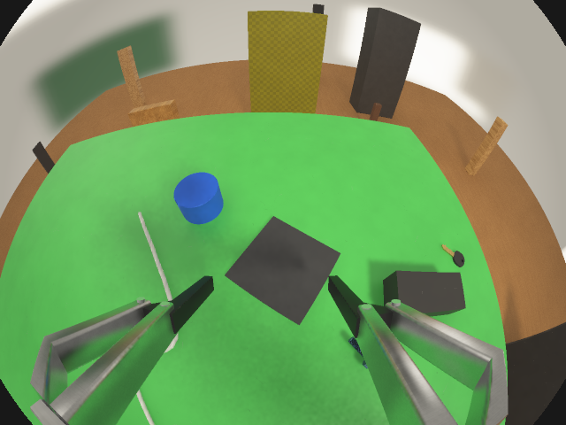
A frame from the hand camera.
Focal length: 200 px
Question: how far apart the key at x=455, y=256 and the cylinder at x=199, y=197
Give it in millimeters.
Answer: 291 mm

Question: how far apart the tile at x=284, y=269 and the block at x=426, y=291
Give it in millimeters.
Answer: 128 mm

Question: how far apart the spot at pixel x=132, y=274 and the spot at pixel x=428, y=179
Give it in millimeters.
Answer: 403 mm

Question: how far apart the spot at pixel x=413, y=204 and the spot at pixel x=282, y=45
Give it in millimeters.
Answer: 1413 mm

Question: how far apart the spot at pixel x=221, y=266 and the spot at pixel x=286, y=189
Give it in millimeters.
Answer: 109 mm

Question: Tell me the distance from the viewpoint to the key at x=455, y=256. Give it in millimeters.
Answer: 177 mm

